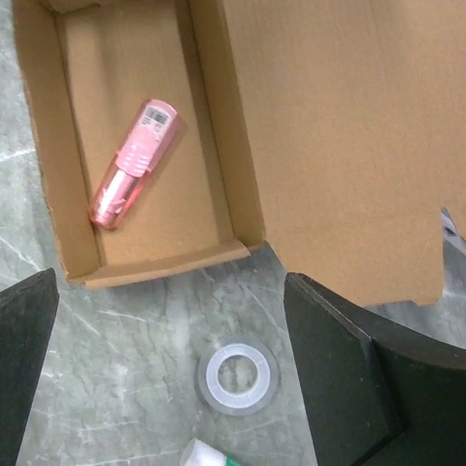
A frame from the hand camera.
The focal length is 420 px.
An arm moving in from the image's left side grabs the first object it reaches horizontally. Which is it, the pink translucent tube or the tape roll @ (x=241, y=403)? the pink translucent tube
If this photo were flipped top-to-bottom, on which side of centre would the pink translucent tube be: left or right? left
